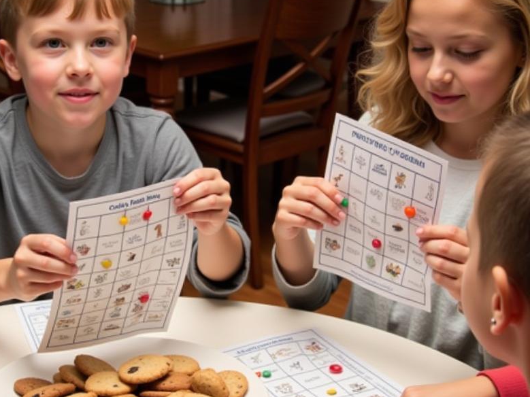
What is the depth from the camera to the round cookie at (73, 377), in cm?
112.8
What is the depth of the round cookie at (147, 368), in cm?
111.6
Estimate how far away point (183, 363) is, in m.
1.165
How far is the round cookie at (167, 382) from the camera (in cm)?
111.2
